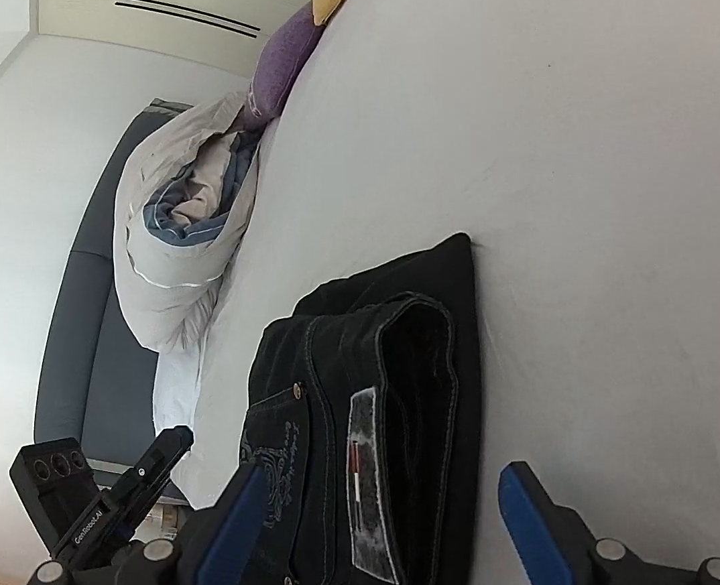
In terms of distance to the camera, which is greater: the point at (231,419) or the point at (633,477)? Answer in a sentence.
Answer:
In this photo, of the point at (231,419) and the point at (633,477), the more distant one is the point at (231,419).
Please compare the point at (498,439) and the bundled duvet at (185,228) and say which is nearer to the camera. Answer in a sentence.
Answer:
The nearer to the camera, of the point at (498,439) and the bundled duvet at (185,228), is the point at (498,439).
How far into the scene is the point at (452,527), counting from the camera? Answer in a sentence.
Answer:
The point at (452,527) lies at roughly 14.8 cm from the camera.
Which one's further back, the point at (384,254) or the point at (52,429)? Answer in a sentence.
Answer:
Between the point at (52,429) and the point at (384,254), the one that lies farther from the camera is the point at (52,429).
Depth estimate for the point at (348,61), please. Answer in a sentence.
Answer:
From where the picture was taken, the point at (348,61) is about 56.3 cm away.
